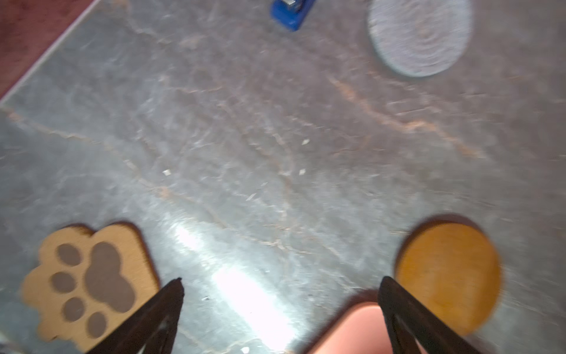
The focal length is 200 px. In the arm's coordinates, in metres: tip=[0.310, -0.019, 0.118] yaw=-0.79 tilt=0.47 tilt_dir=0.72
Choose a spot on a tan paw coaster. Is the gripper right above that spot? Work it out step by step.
Tan paw coaster: at (93, 280)
Going straight down, the gripper lands at: (275, 228)
Error right in the image ~ -0.179 m
Error up in the image ~ -0.045 m
Image right, in the arm's axes = (cos(yaw), sin(yaw)) = (cos(-0.79), sin(-0.79)) = (0.704, -0.710)
Image up, in the arm's axes = (-sin(yaw), cos(yaw)) = (0.710, 0.704)
Move = error right * image right + error up * image up = -0.179 * (0.704, -0.710) + (-0.045) * (0.710, 0.704) = (-0.158, 0.095) m
New position = tip + move = (0.310, -0.019) + (-0.158, 0.095) = (0.152, 0.076) m
Length of the move = sqrt((-0.158)**2 + 0.095**2) = 0.184 m
Lined up (within 0.02 m)? 0.184 >= 0.02, so no
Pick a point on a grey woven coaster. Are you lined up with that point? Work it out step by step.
Grey woven coaster: at (419, 31)
Going straight down, the gripper lands at: (275, 228)
Error right in the image ~ 0.146 m
Error up in the image ~ 0.187 m
Image right, in the arm's axes = (cos(yaw), sin(yaw)) = (cos(-0.79), sin(-0.79)) = (0.704, -0.710)
Image up, in the arm's axes = (-sin(yaw), cos(yaw)) = (0.710, 0.704)
Move = error right * image right + error up * image up = 0.146 * (0.704, -0.710) + 0.187 * (0.710, 0.704) = (0.236, 0.028) m
New position = tip + move = (0.310, -0.019) + (0.236, 0.028) = (0.546, 0.009) m
Length of the move = sqrt(0.236**2 + 0.028**2) = 0.238 m
Lined up (within 0.02 m)? 0.238 >= 0.02, so no
